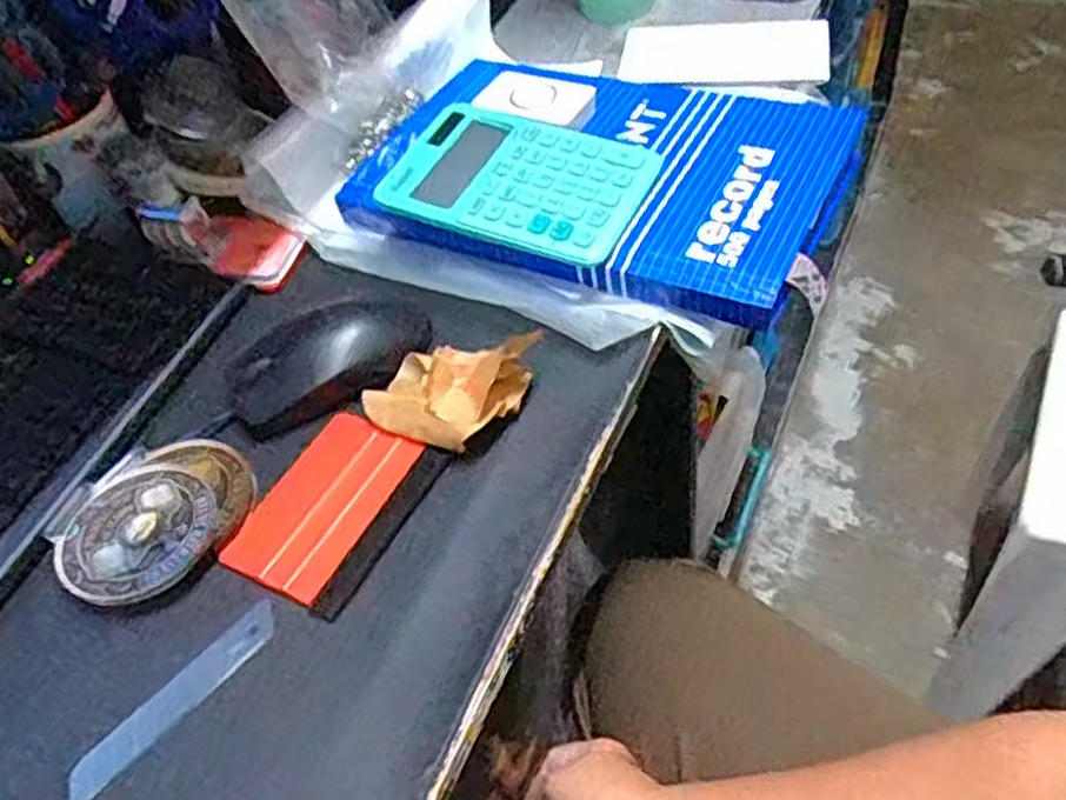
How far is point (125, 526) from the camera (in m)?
0.420
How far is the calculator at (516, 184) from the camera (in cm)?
52.7
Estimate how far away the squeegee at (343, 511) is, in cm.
42.6
